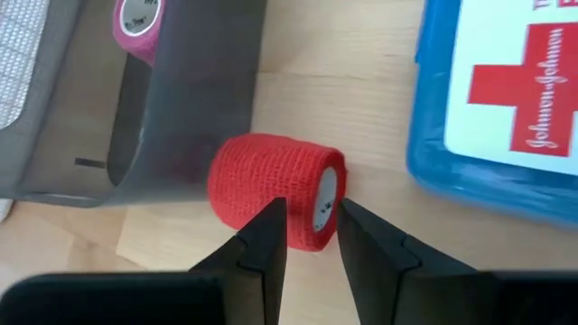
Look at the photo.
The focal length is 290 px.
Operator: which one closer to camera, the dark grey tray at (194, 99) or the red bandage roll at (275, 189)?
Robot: The red bandage roll.
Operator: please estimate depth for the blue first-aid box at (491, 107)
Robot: Approximately 3.8 inches.
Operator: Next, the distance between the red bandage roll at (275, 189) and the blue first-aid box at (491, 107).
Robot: Approximately 3.2 inches.
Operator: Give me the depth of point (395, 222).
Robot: Approximately 5.5 inches.
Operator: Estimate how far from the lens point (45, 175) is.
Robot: Approximately 9.9 inches.
